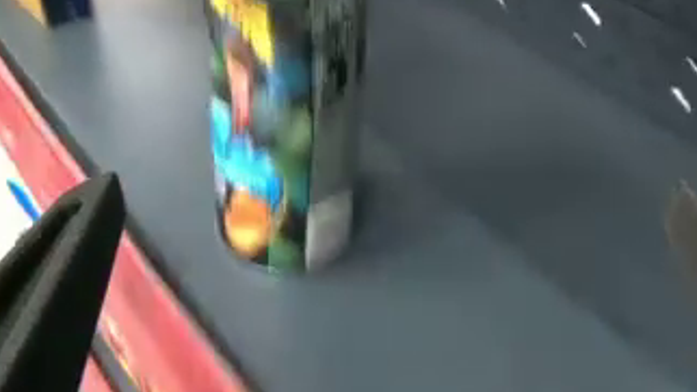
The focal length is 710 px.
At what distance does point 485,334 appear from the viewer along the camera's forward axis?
30.8 centimetres

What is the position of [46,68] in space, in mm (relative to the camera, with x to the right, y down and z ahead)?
(-181, -77, 429)

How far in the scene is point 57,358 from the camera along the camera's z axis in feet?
0.30

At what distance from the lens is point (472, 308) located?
0.32 meters

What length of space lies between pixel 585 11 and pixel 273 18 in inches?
10.28

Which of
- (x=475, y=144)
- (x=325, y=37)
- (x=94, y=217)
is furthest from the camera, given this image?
(x=475, y=144)

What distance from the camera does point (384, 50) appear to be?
469mm

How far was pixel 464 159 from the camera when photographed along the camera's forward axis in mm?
393

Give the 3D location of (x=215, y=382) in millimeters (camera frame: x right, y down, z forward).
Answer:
(-54, 76, 286)

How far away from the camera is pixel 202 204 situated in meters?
0.35

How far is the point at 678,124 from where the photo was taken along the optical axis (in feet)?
1.32

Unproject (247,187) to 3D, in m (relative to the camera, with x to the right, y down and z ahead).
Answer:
(-0.040, -0.004, 0.288)

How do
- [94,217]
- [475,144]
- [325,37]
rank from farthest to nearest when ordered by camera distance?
1. [475,144]
2. [325,37]
3. [94,217]

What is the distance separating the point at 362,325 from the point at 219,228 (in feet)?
0.26

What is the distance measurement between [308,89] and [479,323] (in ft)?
0.43

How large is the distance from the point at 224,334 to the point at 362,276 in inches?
2.72

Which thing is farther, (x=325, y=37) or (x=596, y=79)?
(x=596, y=79)

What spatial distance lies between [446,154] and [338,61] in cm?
15.6

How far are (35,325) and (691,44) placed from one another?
38.4cm

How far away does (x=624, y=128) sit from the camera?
1.381ft

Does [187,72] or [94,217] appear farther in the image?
[187,72]

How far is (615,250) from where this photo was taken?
0.35 m
